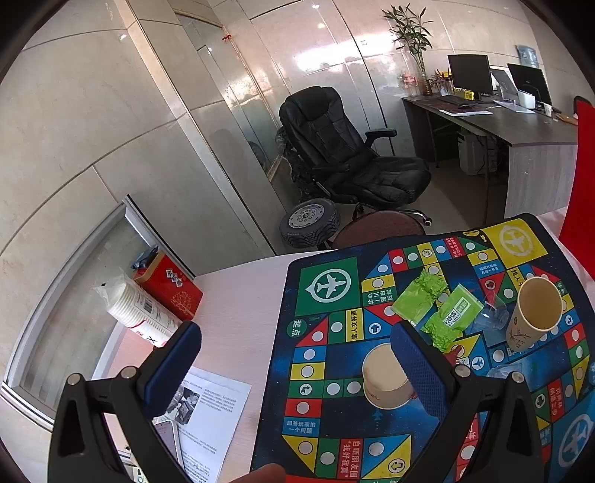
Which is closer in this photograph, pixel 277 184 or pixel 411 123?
pixel 277 184

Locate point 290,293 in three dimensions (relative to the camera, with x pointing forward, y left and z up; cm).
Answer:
(46.3, 0.6, -7.3)

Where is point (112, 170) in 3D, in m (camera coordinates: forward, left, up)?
(0.467, 0.518, 0.250)

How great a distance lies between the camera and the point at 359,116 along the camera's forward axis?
6.063 feet

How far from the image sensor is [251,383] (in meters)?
0.346

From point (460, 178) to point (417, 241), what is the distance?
1.865 m

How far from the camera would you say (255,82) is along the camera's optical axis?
1.706 meters

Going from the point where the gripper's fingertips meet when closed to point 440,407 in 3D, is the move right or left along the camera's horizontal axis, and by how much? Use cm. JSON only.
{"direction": "right", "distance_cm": 5.1}

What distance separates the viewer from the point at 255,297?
500 mm

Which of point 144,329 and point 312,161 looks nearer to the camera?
point 144,329

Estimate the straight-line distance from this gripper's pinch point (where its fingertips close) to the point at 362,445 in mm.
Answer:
233

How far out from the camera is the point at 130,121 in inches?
20.44

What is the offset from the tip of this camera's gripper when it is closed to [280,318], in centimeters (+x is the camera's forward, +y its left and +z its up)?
(29.6, 2.3, -8.1)

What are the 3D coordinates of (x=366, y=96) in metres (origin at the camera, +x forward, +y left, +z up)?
(1.693, -0.685, 1.519)

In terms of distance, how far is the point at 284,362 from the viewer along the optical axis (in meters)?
0.353

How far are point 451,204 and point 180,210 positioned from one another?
180.0 cm

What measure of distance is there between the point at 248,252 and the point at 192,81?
0.902 m

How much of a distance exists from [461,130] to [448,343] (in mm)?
2103

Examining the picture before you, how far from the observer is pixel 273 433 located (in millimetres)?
264

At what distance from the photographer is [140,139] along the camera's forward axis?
0.565 metres

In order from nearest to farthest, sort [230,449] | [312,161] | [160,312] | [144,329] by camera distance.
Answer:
[230,449]
[144,329]
[160,312]
[312,161]

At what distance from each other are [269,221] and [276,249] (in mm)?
156

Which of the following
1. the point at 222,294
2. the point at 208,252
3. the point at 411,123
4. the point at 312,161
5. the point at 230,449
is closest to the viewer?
the point at 230,449

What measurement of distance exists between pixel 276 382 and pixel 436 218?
1.606 metres

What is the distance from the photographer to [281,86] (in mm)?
1741

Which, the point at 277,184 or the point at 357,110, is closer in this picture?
the point at 277,184

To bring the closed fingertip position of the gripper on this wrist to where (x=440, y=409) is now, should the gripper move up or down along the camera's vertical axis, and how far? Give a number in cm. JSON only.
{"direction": "down", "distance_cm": 1.7}
